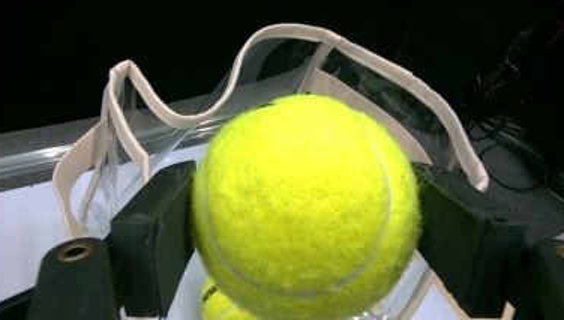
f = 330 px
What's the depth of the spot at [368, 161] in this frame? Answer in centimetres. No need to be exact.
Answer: 6 centimetres
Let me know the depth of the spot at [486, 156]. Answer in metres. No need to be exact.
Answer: 1.53 metres
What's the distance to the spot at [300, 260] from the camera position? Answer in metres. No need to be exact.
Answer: 0.06 metres
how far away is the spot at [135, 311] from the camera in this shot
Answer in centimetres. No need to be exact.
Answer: 7 centimetres
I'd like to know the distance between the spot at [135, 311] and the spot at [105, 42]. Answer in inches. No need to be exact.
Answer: 46 inches
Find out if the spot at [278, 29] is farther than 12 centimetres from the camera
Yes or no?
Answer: yes
